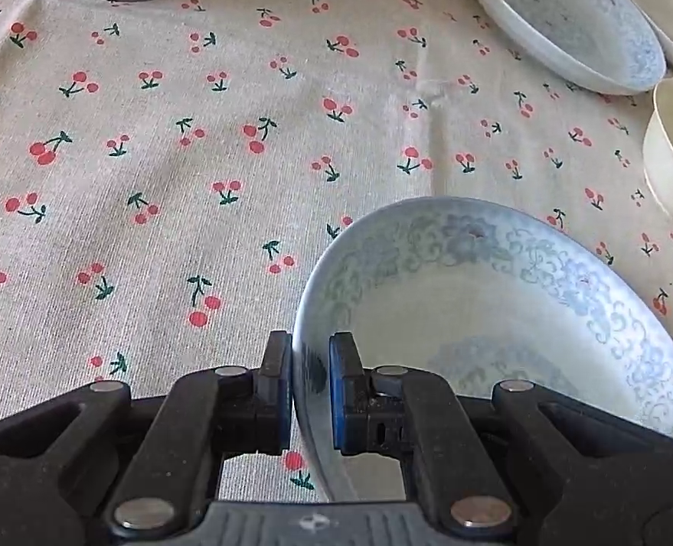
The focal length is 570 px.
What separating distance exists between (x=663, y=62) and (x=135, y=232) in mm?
375

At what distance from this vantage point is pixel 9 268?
0.583 feet

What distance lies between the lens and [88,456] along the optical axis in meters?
0.075

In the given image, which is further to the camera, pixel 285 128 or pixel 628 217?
pixel 628 217

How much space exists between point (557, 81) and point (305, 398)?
292mm

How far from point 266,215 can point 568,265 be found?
12.3 centimetres

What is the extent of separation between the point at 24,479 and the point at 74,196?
15.7 cm

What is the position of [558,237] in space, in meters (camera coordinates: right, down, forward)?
(0.089, -0.013, 0.216)

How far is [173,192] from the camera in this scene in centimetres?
21.3

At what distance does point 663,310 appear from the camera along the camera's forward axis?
0.274 meters

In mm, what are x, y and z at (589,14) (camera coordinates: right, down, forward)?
(209, -204, 394)

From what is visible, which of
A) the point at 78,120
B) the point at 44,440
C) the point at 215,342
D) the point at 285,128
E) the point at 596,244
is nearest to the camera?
the point at 44,440

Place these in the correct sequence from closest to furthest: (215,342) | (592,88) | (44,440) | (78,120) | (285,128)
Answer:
(44,440), (215,342), (78,120), (285,128), (592,88)

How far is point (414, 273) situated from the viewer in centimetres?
20.1

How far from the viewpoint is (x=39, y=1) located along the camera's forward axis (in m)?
0.227

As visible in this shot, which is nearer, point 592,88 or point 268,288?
point 268,288

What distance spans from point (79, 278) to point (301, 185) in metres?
0.097

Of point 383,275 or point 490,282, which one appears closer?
point 383,275

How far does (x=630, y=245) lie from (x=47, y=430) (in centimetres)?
29.7

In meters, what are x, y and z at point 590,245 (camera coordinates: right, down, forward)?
(0.132, -0.012, 0.275)

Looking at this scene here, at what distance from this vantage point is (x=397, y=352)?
19.0cm

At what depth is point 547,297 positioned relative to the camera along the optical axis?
220mm

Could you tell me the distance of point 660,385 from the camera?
20.2 centimetres
